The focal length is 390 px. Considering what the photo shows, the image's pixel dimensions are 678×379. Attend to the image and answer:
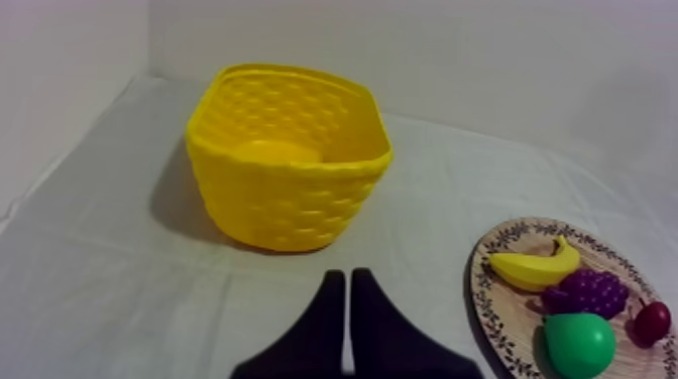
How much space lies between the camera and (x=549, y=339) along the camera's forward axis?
322 millimetres

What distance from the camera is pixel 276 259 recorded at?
14.98 inches

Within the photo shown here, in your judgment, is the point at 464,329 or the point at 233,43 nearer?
the point at 464,329

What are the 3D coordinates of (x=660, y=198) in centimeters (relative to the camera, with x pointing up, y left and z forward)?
(-1.2, -76.6, 69.7)

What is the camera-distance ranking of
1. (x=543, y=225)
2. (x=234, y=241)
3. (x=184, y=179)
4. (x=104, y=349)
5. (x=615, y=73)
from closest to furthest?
(x=104, y=349), (x=234, y=241), (x=184, y=179), (x=543, y=225), (x=615, y=73)

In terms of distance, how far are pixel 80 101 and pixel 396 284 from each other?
1.623 feet

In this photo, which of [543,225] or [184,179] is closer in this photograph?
[184,179]

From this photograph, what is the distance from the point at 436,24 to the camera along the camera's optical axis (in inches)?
23.97

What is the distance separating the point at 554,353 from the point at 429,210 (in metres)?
0.24

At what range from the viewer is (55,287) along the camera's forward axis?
0.29m

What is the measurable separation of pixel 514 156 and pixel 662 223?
1.241ft

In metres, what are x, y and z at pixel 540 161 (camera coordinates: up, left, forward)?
(0.061, -0.389, 0.683)

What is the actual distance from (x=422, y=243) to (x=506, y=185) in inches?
9.19

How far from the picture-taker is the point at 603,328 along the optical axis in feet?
0.95

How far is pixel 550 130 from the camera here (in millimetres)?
707

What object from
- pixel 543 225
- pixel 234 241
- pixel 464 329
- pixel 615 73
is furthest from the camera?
pixel 615 73

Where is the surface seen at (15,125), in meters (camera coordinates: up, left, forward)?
(0.078, 0.373, 0.330)

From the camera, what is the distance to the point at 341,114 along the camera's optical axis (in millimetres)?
513

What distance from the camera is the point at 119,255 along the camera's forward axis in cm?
33.7

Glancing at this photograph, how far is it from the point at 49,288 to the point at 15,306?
0.04m

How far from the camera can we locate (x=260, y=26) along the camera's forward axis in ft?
2.04

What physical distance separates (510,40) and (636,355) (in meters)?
0.55

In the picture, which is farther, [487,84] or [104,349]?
[487,84]
